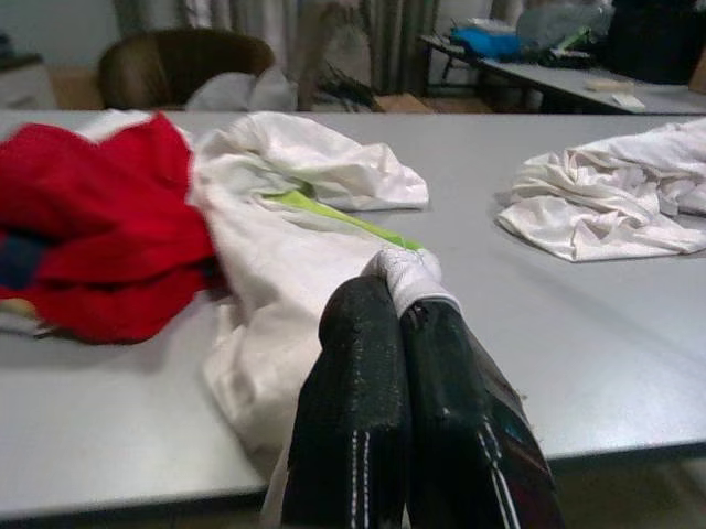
Where along the depth axis is pixel (399, 228), counting from the camera? Give it in millimeters.
Answer:
Pixel (399, 228) sits about 408mm away.
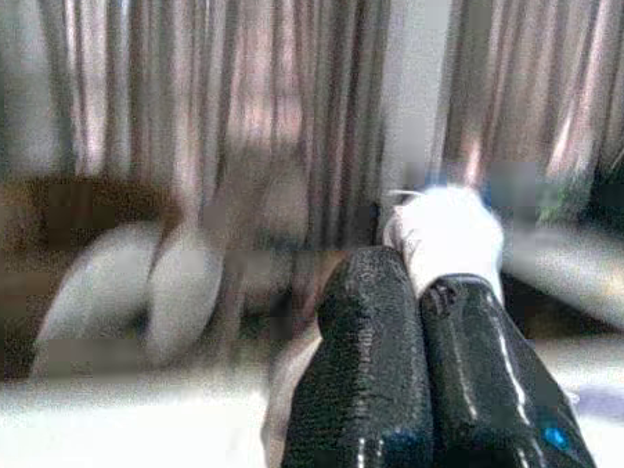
Where along the depth axis is pixel (378, 294), counting from the camera? Give it in millimeters.
Answer:
Pixel (378, 294) sits about 74mm away.
